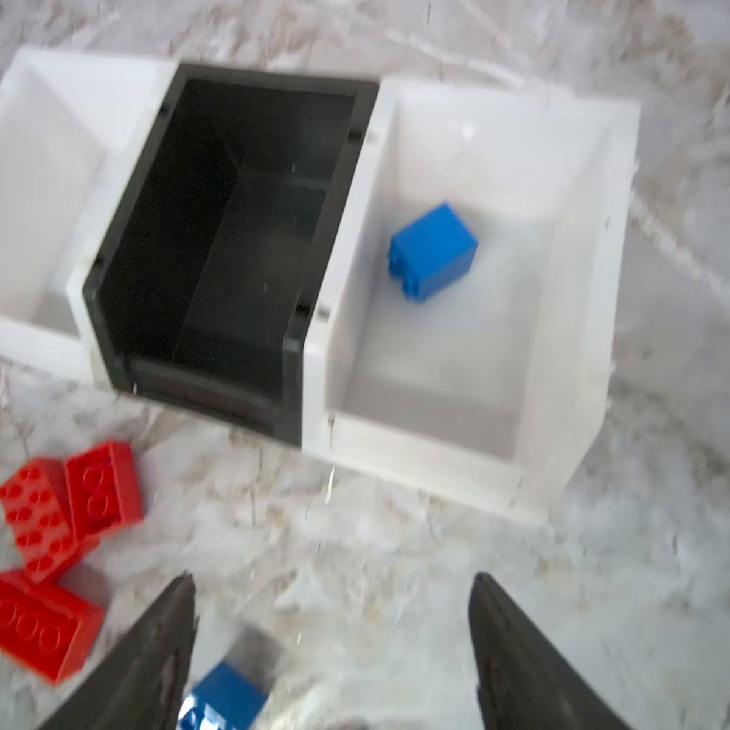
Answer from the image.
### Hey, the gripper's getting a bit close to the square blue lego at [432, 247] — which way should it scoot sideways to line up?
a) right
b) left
a)

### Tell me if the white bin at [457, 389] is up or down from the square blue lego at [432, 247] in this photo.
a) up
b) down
b)

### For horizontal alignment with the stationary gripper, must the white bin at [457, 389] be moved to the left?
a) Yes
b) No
a)

